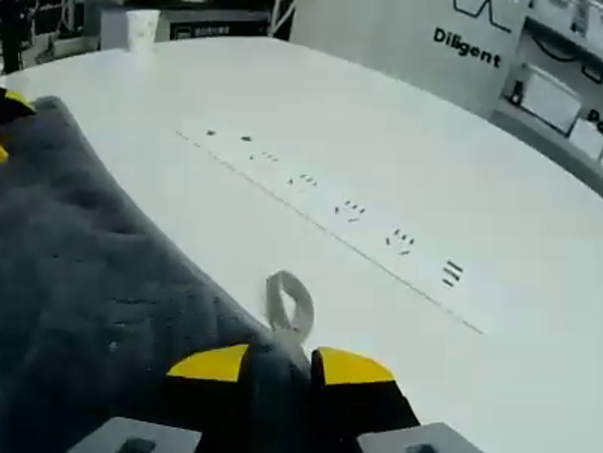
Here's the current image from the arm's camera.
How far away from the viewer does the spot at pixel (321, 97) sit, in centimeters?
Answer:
42.8
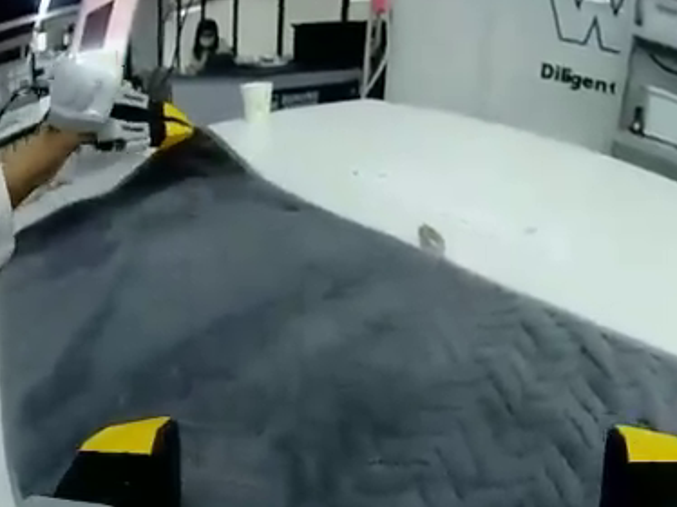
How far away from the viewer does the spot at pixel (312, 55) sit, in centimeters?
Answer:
357.8
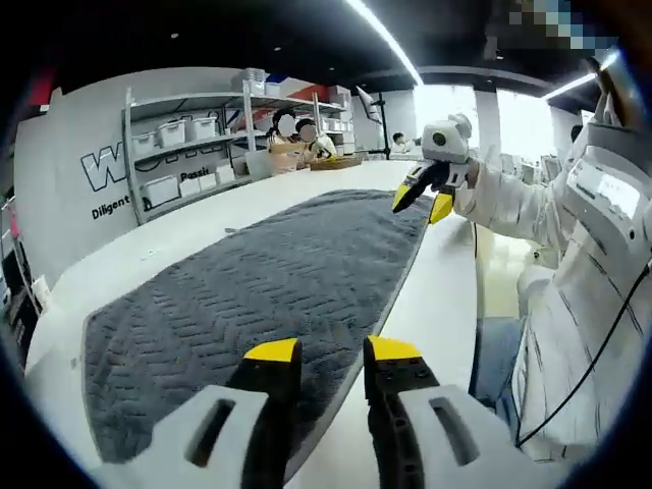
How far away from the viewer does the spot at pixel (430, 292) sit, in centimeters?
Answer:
19.4
